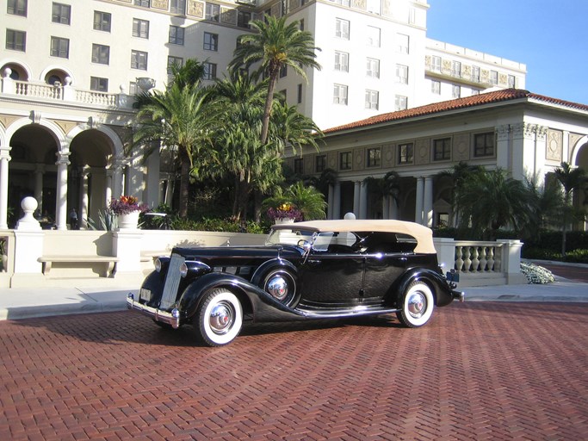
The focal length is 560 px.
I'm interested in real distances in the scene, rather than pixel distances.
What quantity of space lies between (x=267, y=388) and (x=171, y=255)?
9.72ft

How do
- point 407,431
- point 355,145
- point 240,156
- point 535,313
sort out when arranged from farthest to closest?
point 355,145, point 240,156, point 535,313, point 407,431

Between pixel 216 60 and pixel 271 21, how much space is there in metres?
22.3

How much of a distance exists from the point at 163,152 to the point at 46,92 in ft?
24.2

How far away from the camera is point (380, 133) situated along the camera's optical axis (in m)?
40.4

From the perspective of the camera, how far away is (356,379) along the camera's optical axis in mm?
6113

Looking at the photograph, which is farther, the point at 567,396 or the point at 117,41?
the point at 117,41

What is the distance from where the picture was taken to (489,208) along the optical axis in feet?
67.6

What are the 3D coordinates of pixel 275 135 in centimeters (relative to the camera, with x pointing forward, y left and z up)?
(3175, 103, 481)

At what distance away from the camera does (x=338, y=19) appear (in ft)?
159

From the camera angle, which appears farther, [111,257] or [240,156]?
[240,156]

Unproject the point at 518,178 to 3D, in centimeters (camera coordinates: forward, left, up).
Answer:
(3111, -1249, 232)

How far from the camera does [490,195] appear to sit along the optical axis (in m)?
20.6

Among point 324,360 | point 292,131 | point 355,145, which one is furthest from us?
point 355,145

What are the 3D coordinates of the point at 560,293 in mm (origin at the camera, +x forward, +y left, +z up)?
(14953, -7132, -1944)

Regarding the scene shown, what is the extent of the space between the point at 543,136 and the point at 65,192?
2694 centimetres

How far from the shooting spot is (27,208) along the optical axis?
12.4 metres

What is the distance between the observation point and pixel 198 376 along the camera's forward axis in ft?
19.7

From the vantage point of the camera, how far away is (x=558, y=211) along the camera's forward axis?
2778 cm

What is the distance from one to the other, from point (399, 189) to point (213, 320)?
1354 inches

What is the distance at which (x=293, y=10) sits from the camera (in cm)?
4988

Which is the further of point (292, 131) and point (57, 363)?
point (292, 131)

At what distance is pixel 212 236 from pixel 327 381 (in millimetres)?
12010
